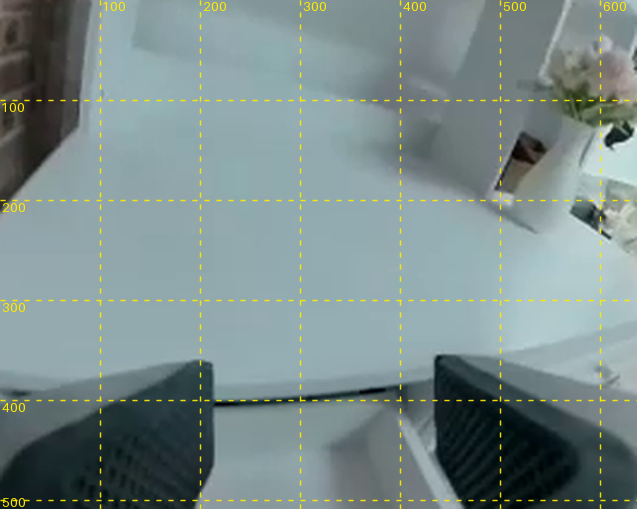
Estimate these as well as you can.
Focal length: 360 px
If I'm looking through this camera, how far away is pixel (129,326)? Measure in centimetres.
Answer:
From the lens, pixel (129,326) is about 21.1 centimeters away.
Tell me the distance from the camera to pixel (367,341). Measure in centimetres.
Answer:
The depth at pixel (367,341) is 26.3 centimeters.
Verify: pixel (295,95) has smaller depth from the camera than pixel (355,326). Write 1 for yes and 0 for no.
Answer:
0
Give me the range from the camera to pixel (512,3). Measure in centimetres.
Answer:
The distance between the lens and pixel (512,3) is 57.3 centimeters.
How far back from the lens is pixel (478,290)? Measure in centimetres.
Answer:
In this image, the depth of pixel (478,290) is roughly 36.5 centimeters.
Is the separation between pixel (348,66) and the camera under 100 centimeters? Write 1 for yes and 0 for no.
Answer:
1
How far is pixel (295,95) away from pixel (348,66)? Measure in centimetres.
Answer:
Between pixel (295,95) and pixel (348,66), the distance is 19.0 centimeters.
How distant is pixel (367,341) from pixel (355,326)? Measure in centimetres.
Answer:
The actual distance between pixel (355,326) and pixel (367,341) is close to 1.5 centimeters.
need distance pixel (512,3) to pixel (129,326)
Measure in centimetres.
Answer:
The estimated distance from pixel (129,326) to pixel (512,3) is 83.4 centimeters.
